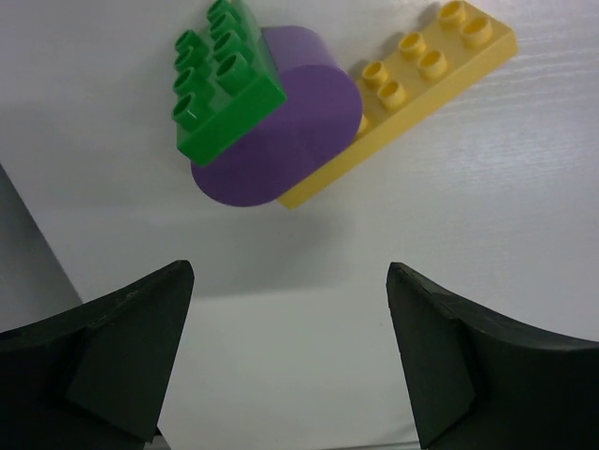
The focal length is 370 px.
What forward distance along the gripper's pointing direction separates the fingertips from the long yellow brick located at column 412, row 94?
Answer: 3.5 cm
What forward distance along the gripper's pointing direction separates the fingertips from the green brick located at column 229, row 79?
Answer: 0.6 cm
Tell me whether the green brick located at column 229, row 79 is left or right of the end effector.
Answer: Left
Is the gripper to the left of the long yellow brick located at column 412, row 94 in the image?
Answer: Yes
